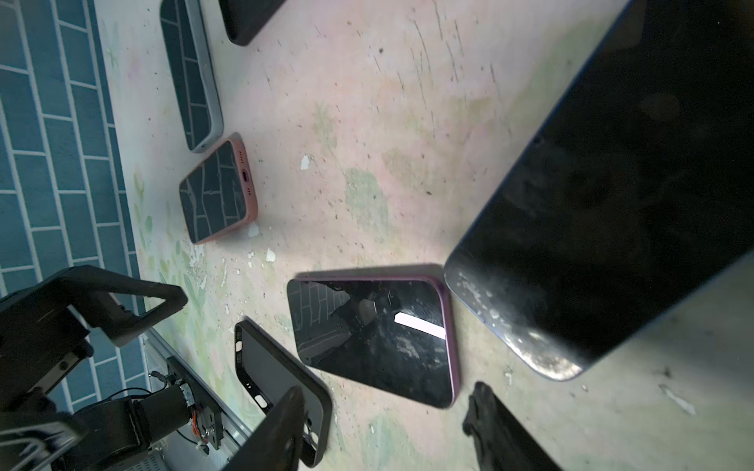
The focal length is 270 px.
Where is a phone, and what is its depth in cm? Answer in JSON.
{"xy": [373, 329], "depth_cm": 17.5}
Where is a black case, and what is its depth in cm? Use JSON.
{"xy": [268, 371], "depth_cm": 27.2}
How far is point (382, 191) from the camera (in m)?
0.164
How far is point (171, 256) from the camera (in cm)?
42.1
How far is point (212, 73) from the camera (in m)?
0.261
